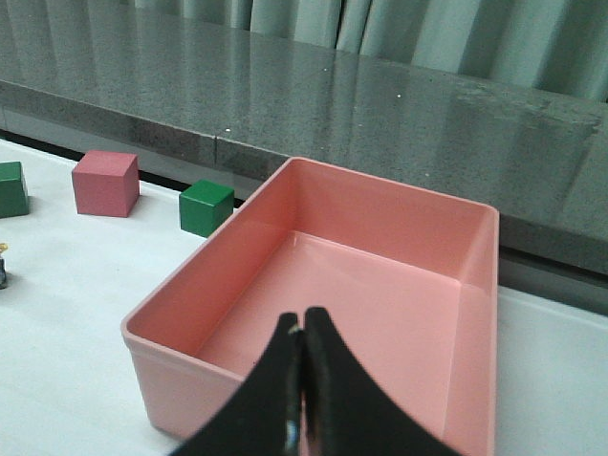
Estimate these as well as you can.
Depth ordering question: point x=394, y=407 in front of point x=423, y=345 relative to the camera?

yes

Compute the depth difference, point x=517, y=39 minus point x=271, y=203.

Seen from the camera, point x=517, y=39 lies further off than point x=271, y=203 by about 53.1 cm.

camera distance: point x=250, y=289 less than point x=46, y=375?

no

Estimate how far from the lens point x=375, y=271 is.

Point x=375, y=271 has a depth from the camera of 54.9 cm.

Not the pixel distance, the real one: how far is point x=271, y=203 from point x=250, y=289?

distance from point x=271, y=203 to point x=250, y=289 is roughly 9.5 cm

